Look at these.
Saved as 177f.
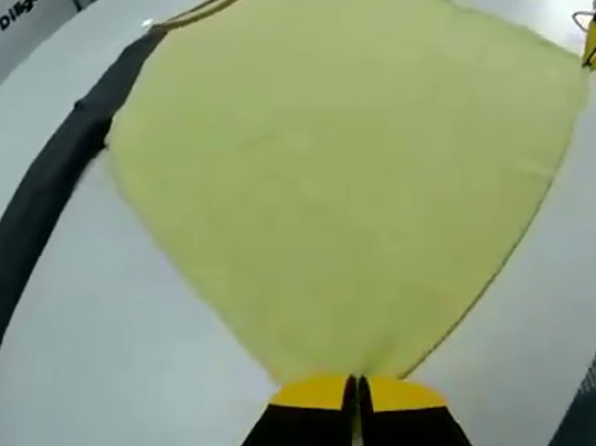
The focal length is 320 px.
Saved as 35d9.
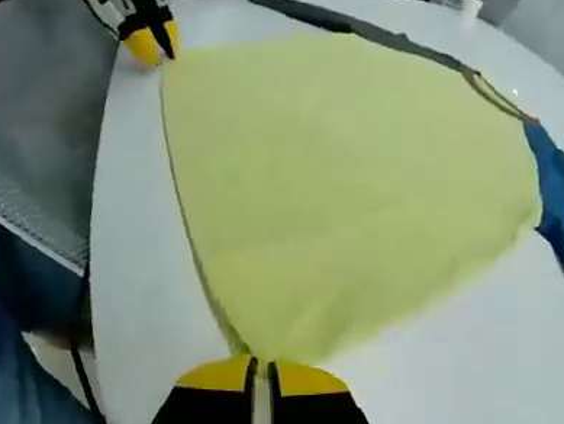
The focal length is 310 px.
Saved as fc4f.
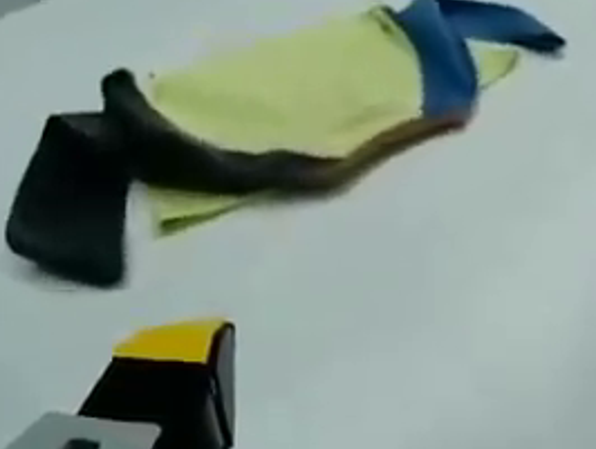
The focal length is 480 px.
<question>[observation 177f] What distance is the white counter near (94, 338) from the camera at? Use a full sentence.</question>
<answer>In camera coordinates, the white counter near (94, 338) has a depth of 5.9 inches.</answer>
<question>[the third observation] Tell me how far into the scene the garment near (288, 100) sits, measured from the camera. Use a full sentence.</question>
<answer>The distance from the camera to the garment near (288, 100) is 16.3 inches.</answer>
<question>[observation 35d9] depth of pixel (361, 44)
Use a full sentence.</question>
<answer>The distance from the camera to pixel (361, 44) is 14.9 inches.</answer>
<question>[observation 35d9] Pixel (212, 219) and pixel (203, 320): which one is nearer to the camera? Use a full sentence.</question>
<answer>Depth-wise, of pixel (212, 219) and pixel (203, 320), the nearer is pixel (203, 320).</answer>
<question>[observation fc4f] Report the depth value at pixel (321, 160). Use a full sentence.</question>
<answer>Pixel (321, 160) lies at roughly 13.5 inches from the camera.</answer>
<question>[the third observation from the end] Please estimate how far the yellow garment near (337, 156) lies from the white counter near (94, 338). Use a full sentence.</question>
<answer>The distance separating the yellow garment near (337, 156) and the white counter near (94, 338) is roughly 6.9 inches.</answer>
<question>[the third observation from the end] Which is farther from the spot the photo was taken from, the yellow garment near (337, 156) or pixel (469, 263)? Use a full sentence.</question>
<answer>Out of the yellow garment near (337, 156) and pixel (469, 263), the one further from the camera is the yellow garment near (337, 156).</answer>
